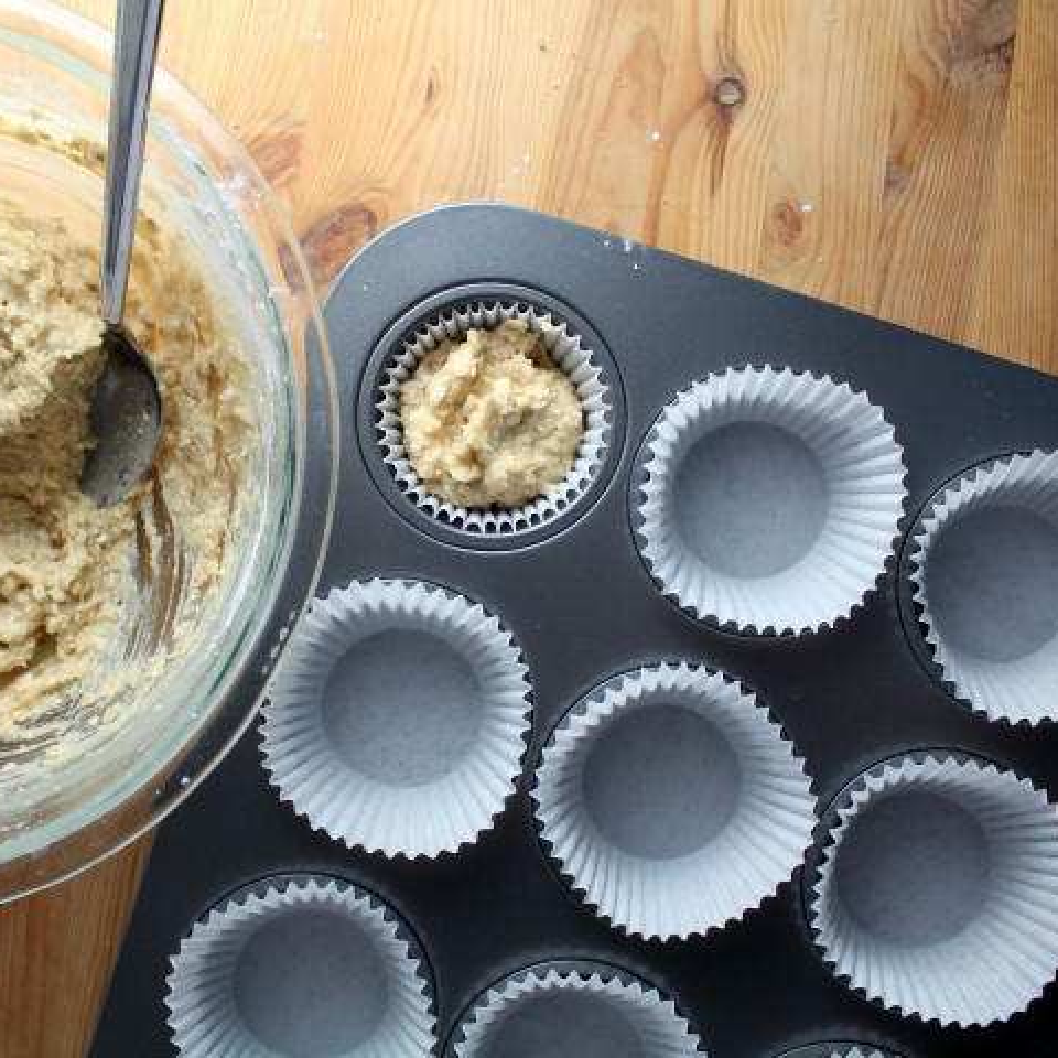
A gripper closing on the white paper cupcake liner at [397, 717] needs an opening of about 8 centimeters.
